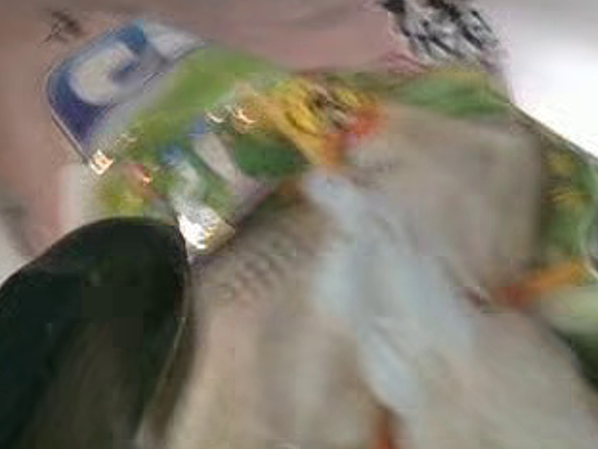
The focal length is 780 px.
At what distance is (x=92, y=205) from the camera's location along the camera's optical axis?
122mm

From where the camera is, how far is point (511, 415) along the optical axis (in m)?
0.101

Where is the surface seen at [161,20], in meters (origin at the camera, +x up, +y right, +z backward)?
(0.040, -0.027, -0.152)

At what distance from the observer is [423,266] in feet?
0.366

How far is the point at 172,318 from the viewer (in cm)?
9.9

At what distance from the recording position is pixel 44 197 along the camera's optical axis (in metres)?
0.129

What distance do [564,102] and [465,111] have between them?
104 millimetres

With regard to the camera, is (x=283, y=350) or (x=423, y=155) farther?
(x=423, y=155)

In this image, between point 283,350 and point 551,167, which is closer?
point 283,350

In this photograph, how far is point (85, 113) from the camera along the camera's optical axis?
0.130m

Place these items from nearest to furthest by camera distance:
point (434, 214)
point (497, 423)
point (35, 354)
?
point (35, 354), point (497, 423), point (434, 214)

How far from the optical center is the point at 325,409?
0.097 m

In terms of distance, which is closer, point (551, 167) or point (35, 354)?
point (35, 354)

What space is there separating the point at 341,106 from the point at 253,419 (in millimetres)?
52

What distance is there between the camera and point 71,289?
7.7 cm

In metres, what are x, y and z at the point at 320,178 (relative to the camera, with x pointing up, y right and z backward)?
(0.007, 0.003, -0.114)

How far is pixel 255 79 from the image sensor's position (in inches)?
4.82

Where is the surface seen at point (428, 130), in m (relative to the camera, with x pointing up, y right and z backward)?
(0.016, 0.022, -0.129)

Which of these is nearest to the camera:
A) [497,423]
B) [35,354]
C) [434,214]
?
[35,354]

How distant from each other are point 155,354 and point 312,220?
0.029m

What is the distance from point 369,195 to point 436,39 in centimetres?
7.0

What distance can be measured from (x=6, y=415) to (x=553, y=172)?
0.334 ft

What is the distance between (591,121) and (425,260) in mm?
131
